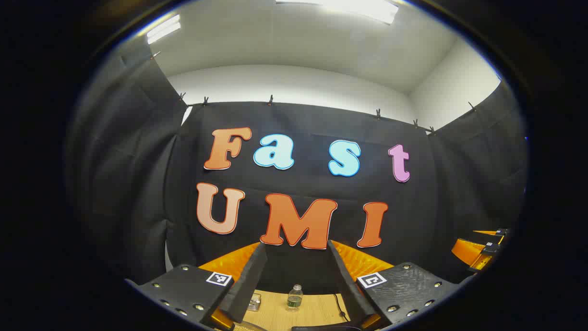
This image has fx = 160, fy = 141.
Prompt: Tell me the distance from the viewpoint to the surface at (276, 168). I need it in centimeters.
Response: I'd say 74.7 centimeters.

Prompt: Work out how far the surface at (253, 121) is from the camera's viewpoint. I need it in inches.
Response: It's 32.7 inches away.

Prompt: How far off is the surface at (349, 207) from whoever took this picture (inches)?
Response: 26.4 inches, roughly.

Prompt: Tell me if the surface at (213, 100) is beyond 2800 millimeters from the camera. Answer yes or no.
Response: no

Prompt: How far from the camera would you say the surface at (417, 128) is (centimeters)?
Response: About 72.3 centimeters.

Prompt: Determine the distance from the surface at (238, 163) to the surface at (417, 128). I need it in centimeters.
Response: My estimate is 111.3 centimeters.

